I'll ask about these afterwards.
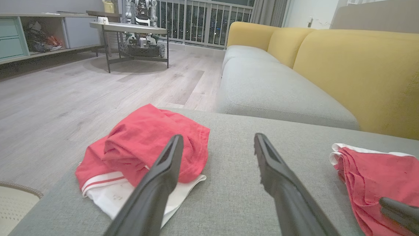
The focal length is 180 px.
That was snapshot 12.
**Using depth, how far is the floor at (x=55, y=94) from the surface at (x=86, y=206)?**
about 142 centimetres

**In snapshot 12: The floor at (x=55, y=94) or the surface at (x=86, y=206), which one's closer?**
the surface at (x=86, y=206)

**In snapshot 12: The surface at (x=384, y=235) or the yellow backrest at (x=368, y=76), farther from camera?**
the yellow backrest at (x=368, y=76)

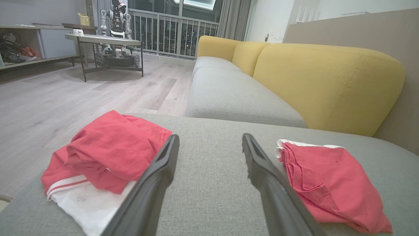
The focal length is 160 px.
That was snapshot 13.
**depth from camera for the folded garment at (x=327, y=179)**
about 26 centimetres

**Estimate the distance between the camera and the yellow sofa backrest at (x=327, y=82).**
about 68 centimetres

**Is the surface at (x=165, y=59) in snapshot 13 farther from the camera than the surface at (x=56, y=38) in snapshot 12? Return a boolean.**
true

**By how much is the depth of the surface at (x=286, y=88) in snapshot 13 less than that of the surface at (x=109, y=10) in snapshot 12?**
133 centimetres

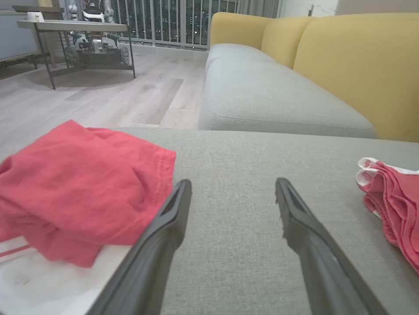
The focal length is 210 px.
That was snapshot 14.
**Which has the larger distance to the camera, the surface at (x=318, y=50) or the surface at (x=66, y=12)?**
the surface at (x=66, y=12)

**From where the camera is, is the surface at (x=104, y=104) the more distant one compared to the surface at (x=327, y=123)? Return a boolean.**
true

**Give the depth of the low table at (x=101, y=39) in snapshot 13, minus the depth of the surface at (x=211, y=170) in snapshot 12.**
125 centimetres

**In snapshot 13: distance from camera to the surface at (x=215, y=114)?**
about 68 centimetres

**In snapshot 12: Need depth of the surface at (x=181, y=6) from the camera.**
about 309 centimetres

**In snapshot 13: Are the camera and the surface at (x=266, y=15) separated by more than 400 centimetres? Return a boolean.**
false

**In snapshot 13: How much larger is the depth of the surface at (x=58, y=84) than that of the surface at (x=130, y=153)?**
about 126 centimetres

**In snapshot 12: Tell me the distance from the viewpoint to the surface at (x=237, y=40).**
about 244 centimetres

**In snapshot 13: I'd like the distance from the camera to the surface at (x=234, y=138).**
about 40 centimetres

